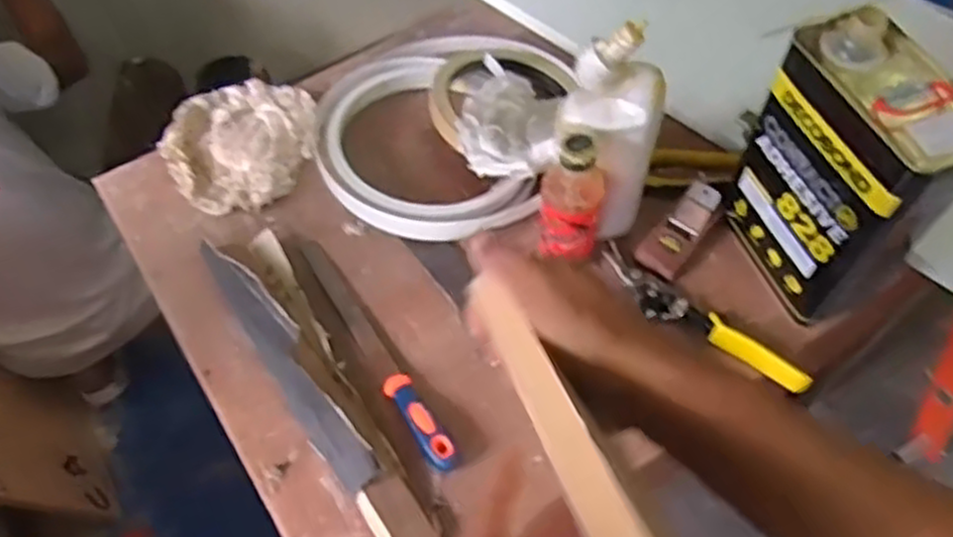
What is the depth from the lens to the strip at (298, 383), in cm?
70.2
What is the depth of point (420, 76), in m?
0.830
